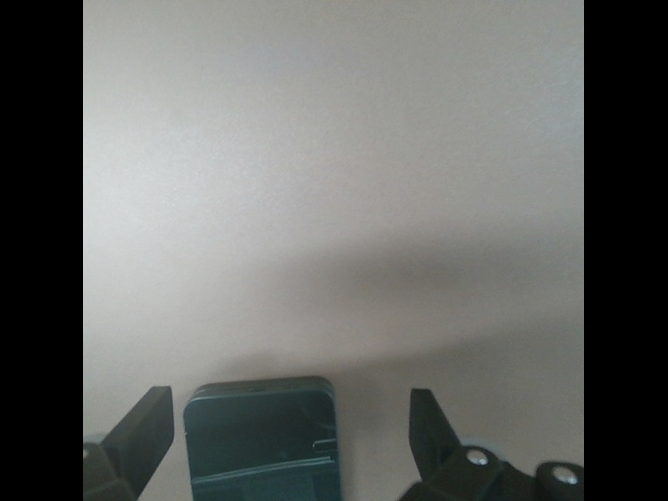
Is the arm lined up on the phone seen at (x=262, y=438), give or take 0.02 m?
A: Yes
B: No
B

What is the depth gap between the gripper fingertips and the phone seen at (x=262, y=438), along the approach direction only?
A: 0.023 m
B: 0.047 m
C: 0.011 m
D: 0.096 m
A

